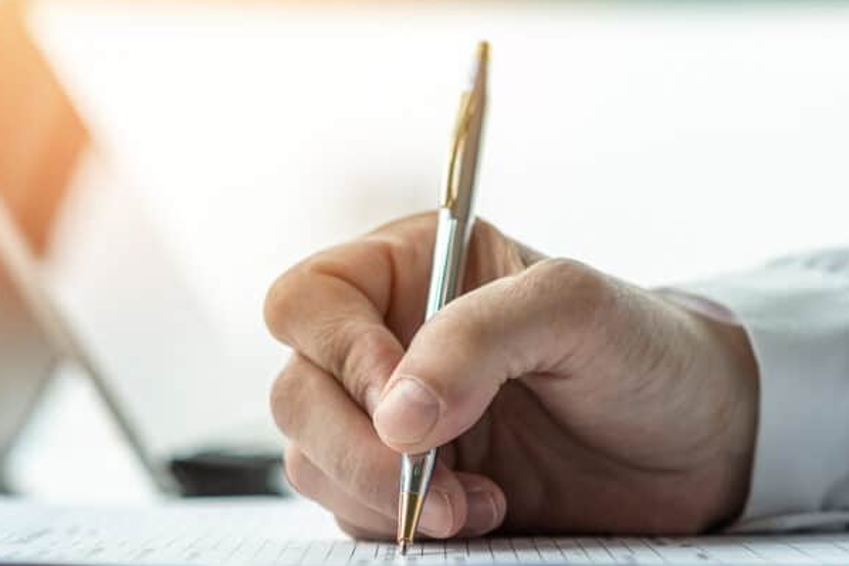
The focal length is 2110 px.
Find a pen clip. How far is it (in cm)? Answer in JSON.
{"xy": [459, 151], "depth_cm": 54.8}
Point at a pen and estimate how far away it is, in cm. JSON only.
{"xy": [446, 268], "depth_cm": 53.2}
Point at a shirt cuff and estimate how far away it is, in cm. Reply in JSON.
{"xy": [834, 393], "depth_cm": 55.6}
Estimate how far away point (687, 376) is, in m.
0.531
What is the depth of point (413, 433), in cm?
47.6
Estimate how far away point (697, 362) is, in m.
0.533
